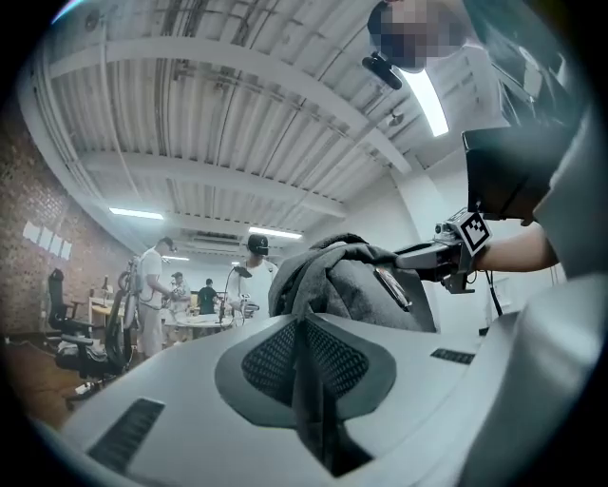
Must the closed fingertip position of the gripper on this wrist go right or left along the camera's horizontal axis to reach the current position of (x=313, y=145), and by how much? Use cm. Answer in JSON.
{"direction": "right", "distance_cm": 17.1}

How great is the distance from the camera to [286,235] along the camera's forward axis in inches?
124.60

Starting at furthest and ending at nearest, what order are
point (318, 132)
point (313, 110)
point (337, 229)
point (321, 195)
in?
point (337, 229) > point (321, 195) > point (318, 132) > point (313, 110)

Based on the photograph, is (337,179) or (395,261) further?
(337,179)

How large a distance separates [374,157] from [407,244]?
5.304 ft

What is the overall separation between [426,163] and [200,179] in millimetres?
3674

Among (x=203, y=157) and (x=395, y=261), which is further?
(x=203, y=157)

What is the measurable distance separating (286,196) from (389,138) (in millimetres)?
1933

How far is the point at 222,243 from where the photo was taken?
3983 mm

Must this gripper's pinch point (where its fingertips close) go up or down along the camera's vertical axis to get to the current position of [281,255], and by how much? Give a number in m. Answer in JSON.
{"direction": "down", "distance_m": 0.480}

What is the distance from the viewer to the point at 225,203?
278.0 centimetres

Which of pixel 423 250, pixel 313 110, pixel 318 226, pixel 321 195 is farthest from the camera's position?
pixel 318 226

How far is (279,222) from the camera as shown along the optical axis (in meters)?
3.72

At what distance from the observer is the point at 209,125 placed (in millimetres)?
1300

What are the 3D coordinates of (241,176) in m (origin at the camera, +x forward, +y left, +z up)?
(2.068, 0.945, 1.022)

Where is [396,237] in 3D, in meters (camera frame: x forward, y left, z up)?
(2.368, -1.751, 0.068)

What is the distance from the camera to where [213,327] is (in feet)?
5.02

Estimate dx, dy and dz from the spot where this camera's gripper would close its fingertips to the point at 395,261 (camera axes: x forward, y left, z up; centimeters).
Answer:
(12.2, -16.2, 1.7)

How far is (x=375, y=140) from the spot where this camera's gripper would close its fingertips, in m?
2.05

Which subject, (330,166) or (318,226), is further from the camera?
(318,226)

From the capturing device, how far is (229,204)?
111.33 inches

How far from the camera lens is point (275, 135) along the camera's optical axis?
163.8 cm

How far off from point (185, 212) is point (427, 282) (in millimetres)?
4982

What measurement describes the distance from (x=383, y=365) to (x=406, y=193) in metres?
2.79

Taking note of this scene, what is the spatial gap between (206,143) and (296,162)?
1.35m

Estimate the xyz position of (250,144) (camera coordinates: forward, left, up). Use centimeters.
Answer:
(169.5, 70.3, 133.2)

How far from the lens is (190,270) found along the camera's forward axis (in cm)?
379.6
